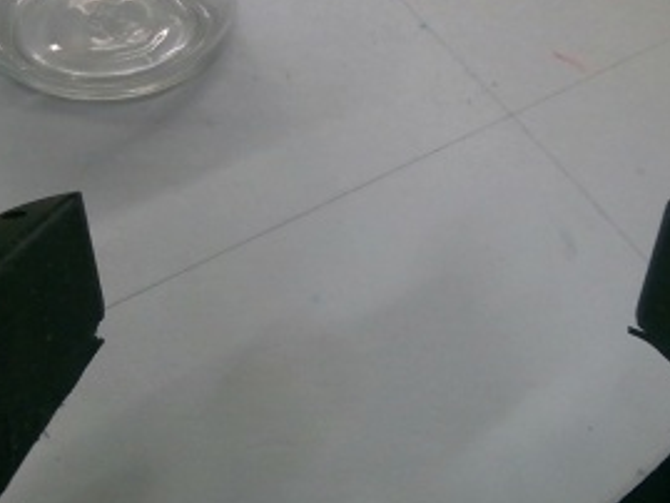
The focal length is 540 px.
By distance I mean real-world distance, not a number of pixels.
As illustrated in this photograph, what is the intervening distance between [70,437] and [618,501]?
12.9 cm

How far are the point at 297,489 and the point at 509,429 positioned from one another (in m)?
0.055

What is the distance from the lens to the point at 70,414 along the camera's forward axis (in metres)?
0.122

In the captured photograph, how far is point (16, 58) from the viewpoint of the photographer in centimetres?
16.9

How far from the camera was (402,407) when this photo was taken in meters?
0.133

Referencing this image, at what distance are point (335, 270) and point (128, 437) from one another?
66 millimetres

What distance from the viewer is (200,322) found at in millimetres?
137

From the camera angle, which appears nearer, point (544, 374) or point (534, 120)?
point (544, 374)

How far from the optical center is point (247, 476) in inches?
4.74

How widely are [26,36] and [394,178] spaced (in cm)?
12.7

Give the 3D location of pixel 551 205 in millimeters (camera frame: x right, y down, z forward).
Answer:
(69, -15, 171)

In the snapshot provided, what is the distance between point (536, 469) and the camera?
0.427ft

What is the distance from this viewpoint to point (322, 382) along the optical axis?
0.133 metres

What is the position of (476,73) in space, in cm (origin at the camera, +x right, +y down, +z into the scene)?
(5.1, -6.4, 19.6)

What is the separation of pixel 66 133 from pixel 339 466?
0.400 feet

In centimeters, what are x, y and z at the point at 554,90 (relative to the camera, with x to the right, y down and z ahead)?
(8.0, -5.8, 19.7)

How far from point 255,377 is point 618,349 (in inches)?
3.94

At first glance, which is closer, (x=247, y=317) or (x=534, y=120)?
(x=247, y=317)

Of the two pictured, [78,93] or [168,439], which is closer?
[168,439]

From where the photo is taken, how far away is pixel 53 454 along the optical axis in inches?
4.62

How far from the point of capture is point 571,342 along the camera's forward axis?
14.8 centimetres
